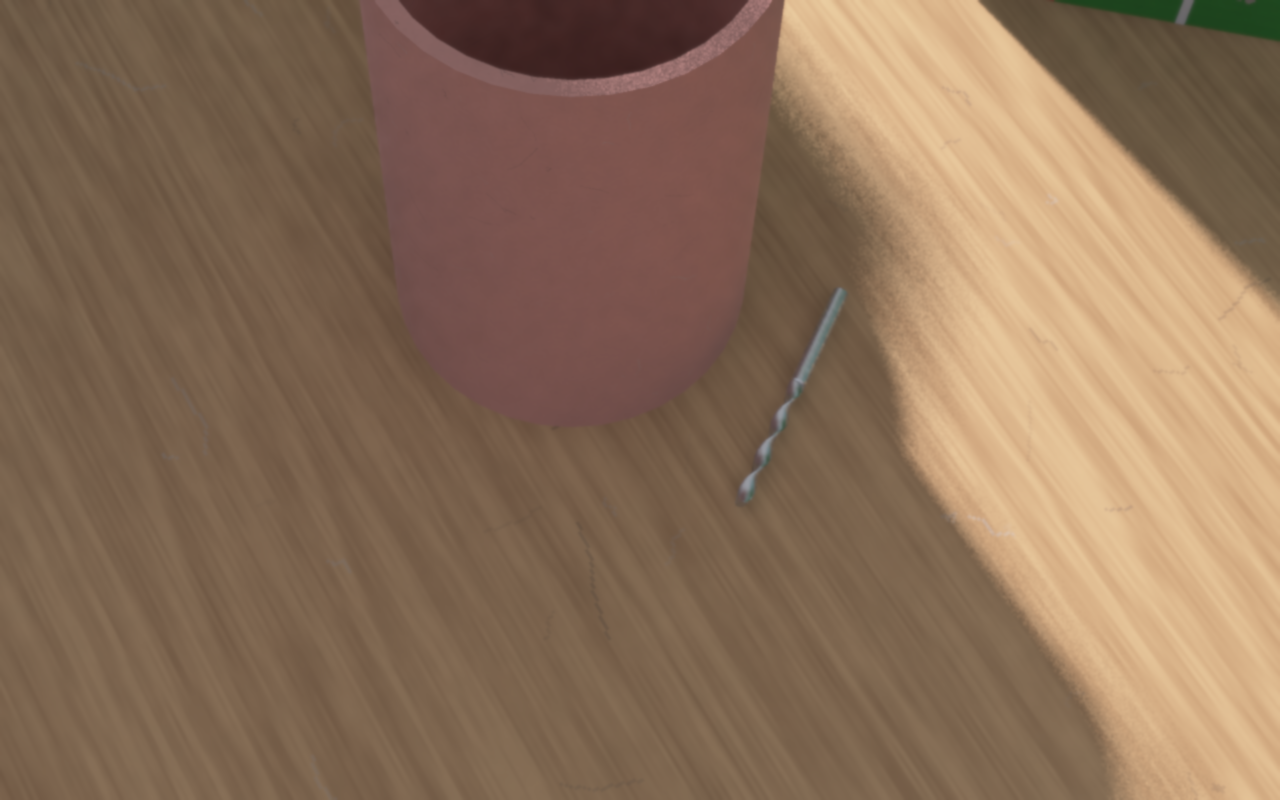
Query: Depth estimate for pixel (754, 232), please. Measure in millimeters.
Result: 428
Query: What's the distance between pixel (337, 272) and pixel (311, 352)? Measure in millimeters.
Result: 18
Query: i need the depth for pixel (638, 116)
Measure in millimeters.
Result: 323
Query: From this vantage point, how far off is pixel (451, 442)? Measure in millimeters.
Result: 404
